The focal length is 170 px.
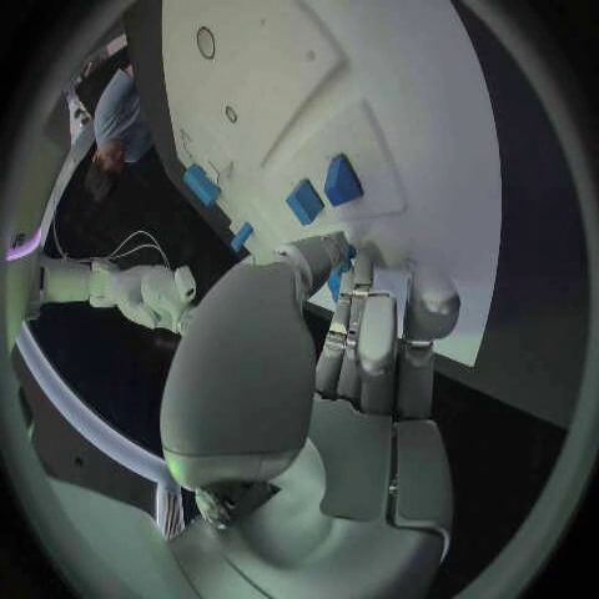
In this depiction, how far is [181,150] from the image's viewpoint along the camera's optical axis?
0.703ft

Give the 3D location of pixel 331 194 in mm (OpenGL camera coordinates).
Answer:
(16, 46, -85)

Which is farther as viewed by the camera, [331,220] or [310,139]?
[331,220]

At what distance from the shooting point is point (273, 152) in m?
0.116

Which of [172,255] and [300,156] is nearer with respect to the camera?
[300,156]

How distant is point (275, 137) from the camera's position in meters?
0.096

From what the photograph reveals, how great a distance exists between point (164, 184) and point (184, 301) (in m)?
0.446

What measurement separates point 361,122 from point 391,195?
3.6cm

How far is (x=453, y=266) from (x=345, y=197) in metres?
0.080

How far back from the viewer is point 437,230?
77 mm

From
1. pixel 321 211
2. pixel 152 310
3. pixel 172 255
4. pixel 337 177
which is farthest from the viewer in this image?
pixel 172 255

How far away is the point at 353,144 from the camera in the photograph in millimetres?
74

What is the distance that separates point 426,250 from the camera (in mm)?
93

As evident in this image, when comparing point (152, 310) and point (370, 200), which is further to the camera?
point (152, 310)

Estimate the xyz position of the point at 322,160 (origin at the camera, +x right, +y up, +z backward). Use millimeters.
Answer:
(13, 72, -95)

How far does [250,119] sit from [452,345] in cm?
25.7

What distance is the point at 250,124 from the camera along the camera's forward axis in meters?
0.097

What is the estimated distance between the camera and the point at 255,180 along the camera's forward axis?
16.1cm

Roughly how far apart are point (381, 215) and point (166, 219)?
71.8 centimetres

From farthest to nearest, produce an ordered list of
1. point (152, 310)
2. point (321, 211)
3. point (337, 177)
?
point (152, 310) → point (321, 211) → point (337, 177)

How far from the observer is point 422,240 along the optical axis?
9.0 cm

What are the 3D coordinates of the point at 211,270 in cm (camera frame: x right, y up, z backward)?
(-40.7, 10.8, -69.2)

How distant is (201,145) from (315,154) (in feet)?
0.496
